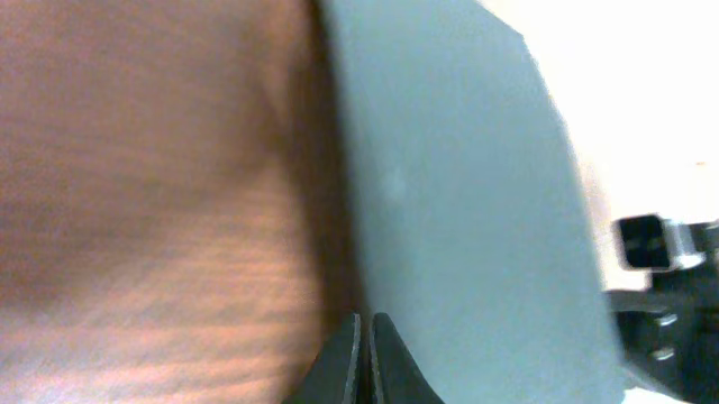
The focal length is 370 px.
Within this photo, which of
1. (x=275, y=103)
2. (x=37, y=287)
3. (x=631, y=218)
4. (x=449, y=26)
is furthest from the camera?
(x=631, y=218)

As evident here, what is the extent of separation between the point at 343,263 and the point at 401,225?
0.033 m

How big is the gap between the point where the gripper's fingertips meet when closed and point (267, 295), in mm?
64

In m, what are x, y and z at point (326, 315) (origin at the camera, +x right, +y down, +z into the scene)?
(-0.017, 0.052, 0.168)

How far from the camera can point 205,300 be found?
130 mm

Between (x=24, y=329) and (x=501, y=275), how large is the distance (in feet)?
0.645

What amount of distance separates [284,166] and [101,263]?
71 mm

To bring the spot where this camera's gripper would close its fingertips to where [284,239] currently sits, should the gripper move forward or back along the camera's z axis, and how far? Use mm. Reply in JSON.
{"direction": "forward", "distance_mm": 57}

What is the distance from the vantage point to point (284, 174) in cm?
15.1

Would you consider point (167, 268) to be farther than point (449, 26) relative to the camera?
No

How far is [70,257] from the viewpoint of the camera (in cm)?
10.4

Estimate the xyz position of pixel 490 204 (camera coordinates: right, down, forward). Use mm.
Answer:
(75, 1, 212)

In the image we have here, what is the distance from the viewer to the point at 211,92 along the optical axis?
0.129m

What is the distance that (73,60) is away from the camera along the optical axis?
103 mm

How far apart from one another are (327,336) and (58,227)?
11.1cm

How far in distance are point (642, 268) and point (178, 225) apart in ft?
1.022

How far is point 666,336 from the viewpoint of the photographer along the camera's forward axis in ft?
0.741

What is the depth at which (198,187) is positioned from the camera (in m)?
0.127

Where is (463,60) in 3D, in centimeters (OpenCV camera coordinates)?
(6.0, -8.5, 21.6)

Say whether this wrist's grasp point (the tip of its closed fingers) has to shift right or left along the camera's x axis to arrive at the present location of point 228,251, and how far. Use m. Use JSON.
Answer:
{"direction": "left", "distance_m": 0.049}

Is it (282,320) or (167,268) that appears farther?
(282,320)

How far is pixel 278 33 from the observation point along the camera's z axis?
146 millimetres

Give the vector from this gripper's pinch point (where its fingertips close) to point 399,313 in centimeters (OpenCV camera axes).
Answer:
(1.8, 1.7, 7.2)

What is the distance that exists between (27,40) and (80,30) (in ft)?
0.041

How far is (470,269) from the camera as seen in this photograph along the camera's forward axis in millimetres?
190

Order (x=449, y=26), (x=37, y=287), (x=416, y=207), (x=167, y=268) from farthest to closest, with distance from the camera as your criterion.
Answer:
(x=449, y=26) → (x=416, y=207) → (x=167, y=268) → (x=37, y=287)

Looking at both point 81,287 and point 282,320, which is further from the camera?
point 282,320
